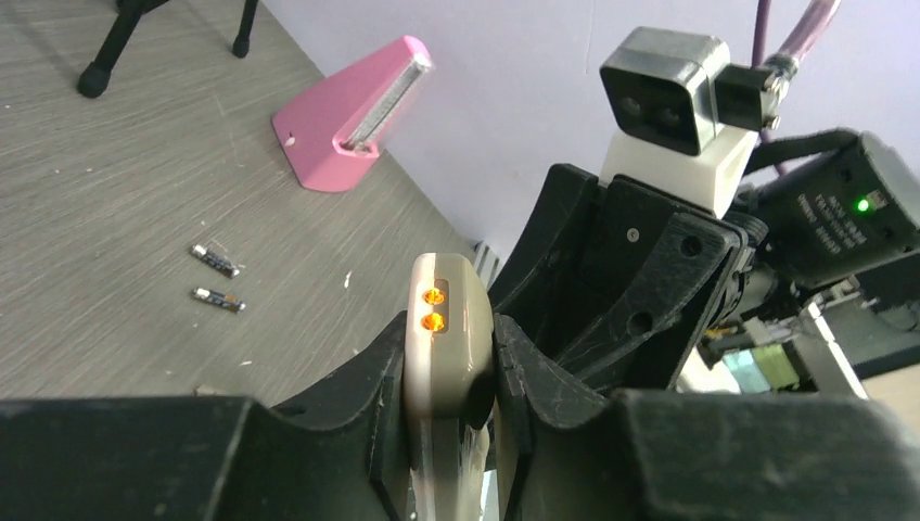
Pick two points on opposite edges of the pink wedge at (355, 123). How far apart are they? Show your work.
True size ≈ 17.1 cm
Edges: (288, 160), (415, 91)
Apparent size = sqrt((415 - 288)^2 + (160 - 91)^2) = 145 px
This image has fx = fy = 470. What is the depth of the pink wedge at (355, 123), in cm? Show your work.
Distance = focal length * true size / apparent size = 470 * 17.1 / 145 = 55.4 cm
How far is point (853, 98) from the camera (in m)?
0.623
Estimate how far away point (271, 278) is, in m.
0.460
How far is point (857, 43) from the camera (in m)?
0.592
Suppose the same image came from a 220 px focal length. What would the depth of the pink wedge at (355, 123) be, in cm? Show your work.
Distance = focal length * true size / apparent size = 220 * 17.1 / 145 = 25.9 cm
